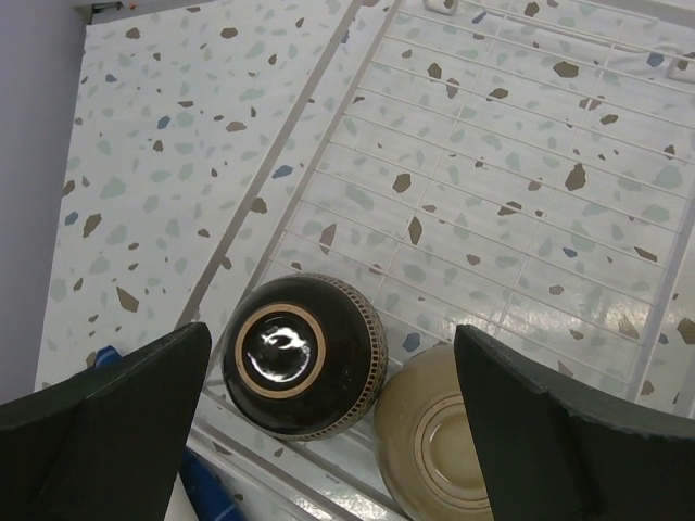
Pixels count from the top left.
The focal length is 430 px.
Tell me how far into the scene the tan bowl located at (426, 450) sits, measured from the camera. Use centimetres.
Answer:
21.3
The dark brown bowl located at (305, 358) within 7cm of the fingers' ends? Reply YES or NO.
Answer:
NO
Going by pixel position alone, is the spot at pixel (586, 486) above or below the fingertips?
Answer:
below
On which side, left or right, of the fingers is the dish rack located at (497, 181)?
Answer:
right
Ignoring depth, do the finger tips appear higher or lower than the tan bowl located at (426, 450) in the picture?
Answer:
higher
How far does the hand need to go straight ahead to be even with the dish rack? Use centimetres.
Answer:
20.2
